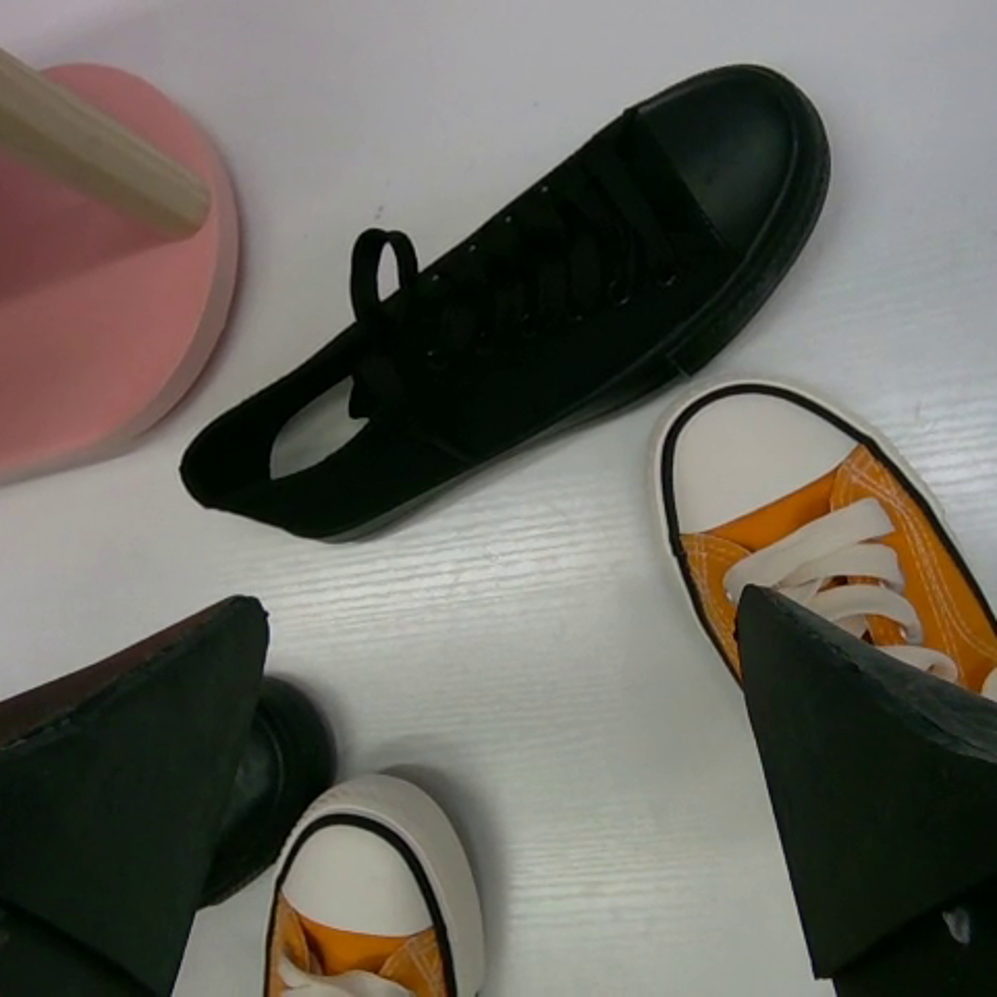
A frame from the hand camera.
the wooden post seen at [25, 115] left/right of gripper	Left
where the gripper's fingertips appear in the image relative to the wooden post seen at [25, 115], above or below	Below
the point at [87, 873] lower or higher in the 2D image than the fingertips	Lower
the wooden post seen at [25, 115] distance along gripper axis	183 millimeters
